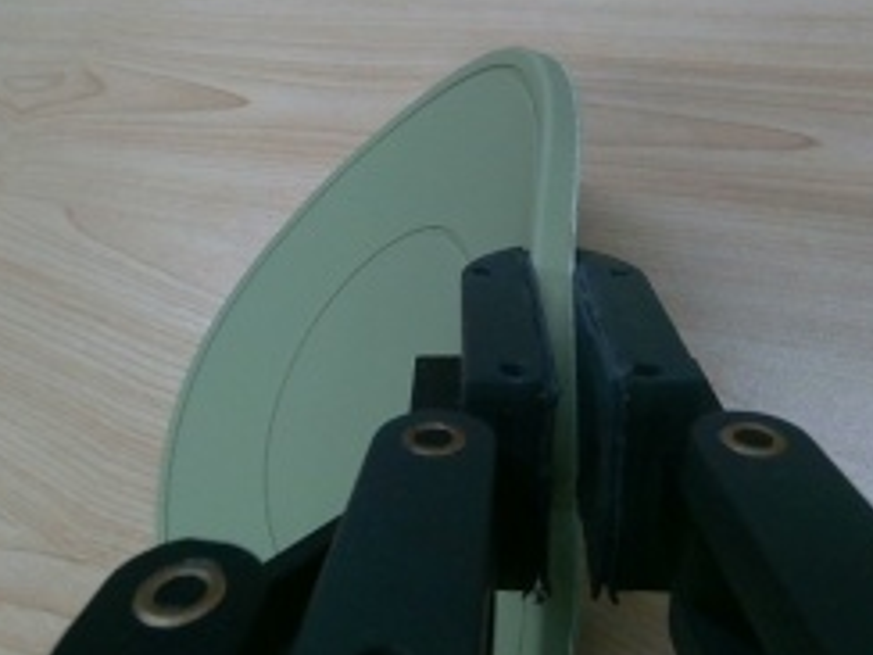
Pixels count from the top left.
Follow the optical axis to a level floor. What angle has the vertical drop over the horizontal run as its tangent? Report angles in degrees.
59 degrees
